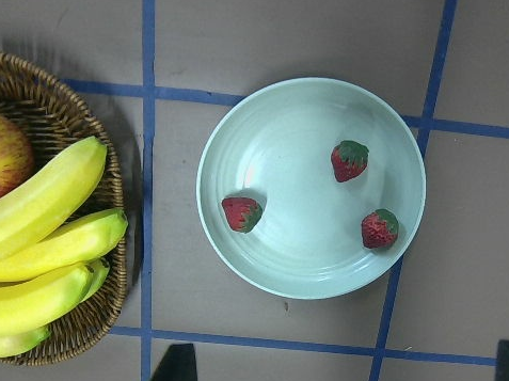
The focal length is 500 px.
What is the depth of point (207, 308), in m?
0.498
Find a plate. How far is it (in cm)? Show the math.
Location: (301, 137)
Endpoints: (196, 188), (425, 188)
Size in the image = 425 - 196 = 229 px
Actual size ≈ 19.6 cm
Depth = focal length × actual size / size in the image = 500 × 19.6 / 229 = 42.8 cm
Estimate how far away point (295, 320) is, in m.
0.506
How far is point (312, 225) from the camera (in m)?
0.463
